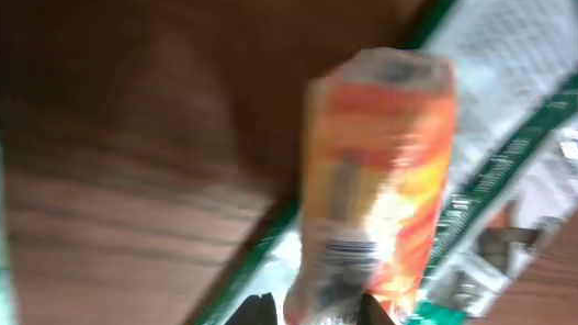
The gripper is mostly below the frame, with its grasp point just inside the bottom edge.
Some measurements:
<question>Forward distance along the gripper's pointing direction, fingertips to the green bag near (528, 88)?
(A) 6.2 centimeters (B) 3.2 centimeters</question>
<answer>A</answer>
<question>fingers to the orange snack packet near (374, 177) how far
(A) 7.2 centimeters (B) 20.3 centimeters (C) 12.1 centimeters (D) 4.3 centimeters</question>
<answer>D</answer>
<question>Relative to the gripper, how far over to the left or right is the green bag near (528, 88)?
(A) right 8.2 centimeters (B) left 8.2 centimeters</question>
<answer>A</answer>
